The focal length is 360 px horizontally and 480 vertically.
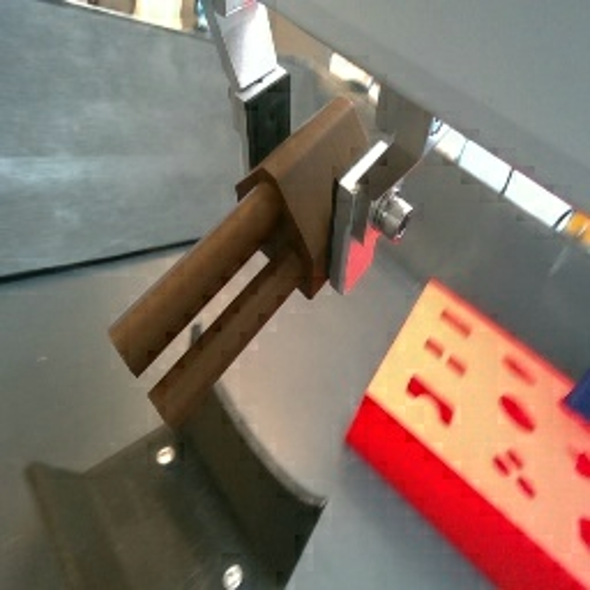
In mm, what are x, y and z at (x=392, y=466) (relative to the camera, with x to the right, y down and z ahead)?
(88, 108, 301)

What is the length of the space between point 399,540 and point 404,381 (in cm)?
9.7

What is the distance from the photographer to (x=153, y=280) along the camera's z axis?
1.234 ft

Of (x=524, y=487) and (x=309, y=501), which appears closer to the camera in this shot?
(x=309, y=501)

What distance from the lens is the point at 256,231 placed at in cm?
11.3

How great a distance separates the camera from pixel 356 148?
12.8cm

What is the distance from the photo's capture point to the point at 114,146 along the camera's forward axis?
15.11 inches

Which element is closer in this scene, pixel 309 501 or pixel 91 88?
pixel 309 501

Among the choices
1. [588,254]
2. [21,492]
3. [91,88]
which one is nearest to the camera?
[21,492]

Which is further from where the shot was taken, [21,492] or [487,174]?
[487,174]

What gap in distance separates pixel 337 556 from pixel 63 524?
17.4 cm

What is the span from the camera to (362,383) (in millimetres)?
380

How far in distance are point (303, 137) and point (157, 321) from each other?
0.210ft

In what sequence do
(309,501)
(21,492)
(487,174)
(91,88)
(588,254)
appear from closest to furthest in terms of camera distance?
(309,501), (21,492), (91,88), (588,254), (487,174)

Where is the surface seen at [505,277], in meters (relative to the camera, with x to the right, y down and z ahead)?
(0.302, -0.018, 0.496)

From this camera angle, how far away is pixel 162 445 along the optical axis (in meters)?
0.255

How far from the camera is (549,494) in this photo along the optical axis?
28.7 centimetres

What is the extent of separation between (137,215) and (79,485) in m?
0.235

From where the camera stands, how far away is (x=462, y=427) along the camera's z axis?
0.305 meters

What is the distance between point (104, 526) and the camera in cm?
21.0

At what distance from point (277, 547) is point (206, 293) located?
0.529 feet

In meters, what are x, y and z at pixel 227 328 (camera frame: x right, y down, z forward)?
(-0.019, 0.008, 0.112)

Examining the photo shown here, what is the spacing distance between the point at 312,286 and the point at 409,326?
284mm
